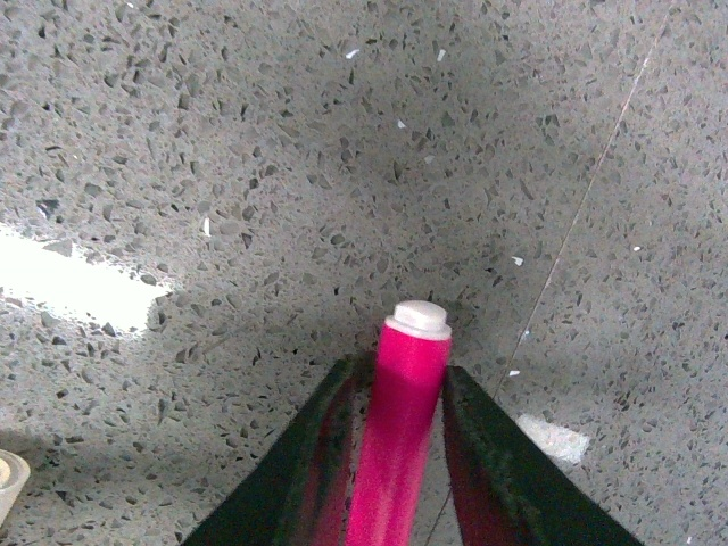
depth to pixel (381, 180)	102 mm
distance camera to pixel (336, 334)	104 mm
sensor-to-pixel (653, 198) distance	130 mm
